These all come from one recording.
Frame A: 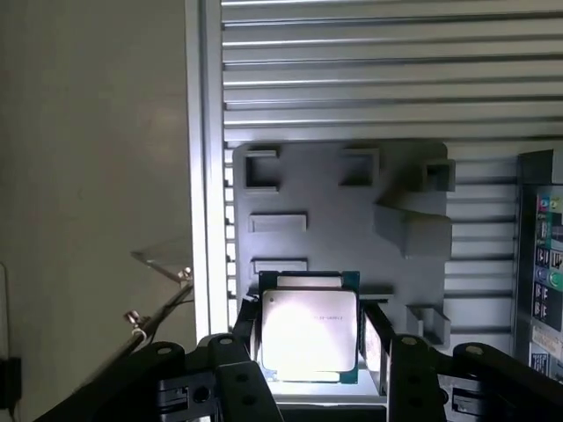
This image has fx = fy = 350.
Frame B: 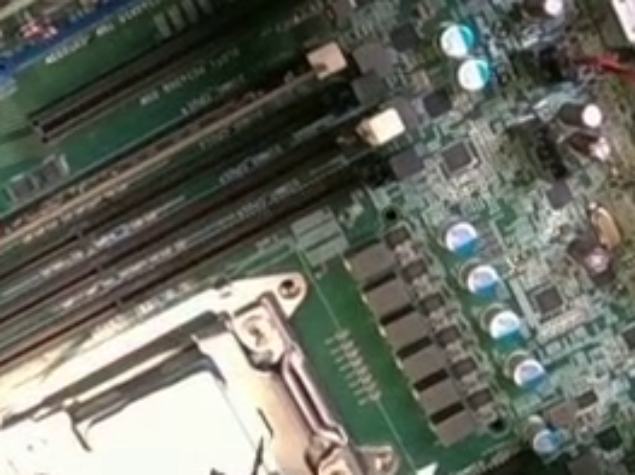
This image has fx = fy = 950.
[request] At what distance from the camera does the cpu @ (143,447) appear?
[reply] 10 in from the camera.
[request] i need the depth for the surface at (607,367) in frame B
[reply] It's about 11 in away.
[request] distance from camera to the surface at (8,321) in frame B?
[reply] It's roughly 10 in from the lens.
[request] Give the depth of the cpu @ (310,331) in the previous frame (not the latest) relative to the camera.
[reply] Somewhere near 6 in.
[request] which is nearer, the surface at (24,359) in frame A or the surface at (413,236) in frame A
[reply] Pretty sure it's the surface at (413,236) in frame A.
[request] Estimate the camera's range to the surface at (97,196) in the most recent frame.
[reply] Roughly 10 in.
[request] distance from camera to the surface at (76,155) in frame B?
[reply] It's 9 in away.
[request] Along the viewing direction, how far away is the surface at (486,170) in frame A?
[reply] It's about 14 in away.
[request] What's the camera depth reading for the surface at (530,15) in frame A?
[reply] The depth is 13 in.
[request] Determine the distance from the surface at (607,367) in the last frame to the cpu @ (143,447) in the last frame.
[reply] Straight line: 5 in.
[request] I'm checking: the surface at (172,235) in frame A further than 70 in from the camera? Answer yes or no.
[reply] No
